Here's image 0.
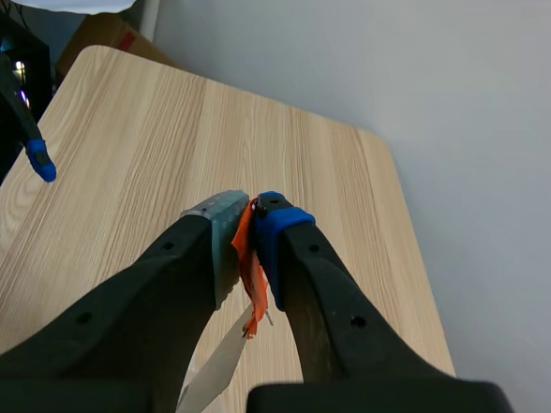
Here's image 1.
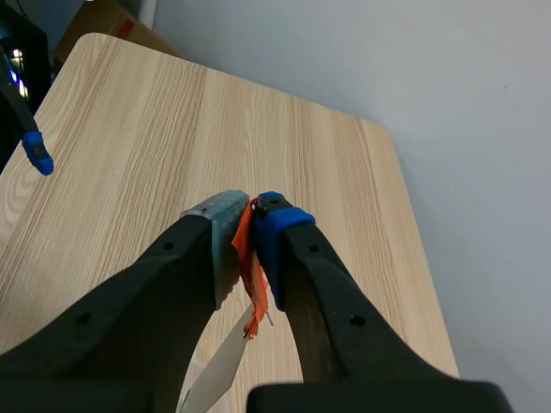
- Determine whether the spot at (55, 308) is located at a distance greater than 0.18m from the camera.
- yes
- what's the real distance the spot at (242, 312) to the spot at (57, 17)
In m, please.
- approximately 0.956m
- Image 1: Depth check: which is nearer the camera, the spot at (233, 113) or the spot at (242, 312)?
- the spot at (242, 312)
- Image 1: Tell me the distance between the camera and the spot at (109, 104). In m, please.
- approximately 0.526m
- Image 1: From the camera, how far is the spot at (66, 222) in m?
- approximately 0.414m
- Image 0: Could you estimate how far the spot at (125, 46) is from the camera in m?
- approximately 0.913m
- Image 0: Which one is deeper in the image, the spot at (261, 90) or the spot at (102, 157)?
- the spot at (261, 90)
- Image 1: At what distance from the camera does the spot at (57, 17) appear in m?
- approximately 0.944m
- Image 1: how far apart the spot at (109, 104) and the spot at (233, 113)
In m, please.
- approximately 0.188m
